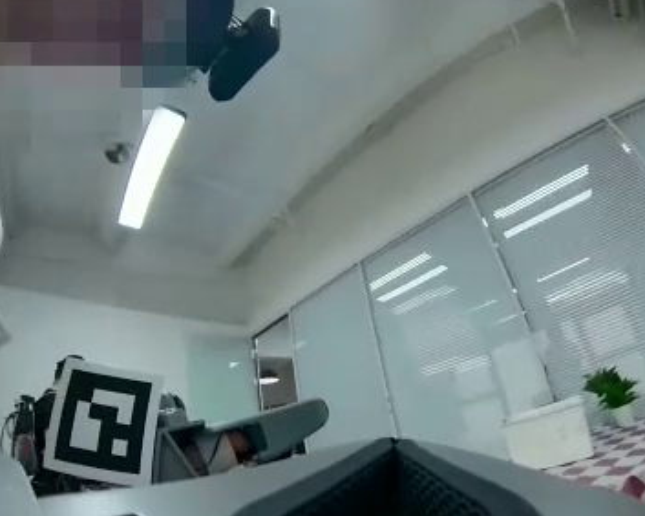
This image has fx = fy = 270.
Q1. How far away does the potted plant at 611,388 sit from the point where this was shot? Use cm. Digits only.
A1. 65.9

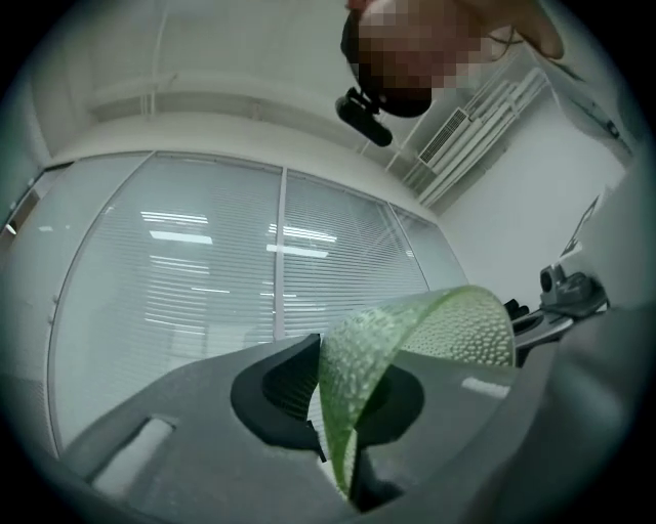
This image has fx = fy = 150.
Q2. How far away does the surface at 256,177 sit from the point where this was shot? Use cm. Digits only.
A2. 94.6

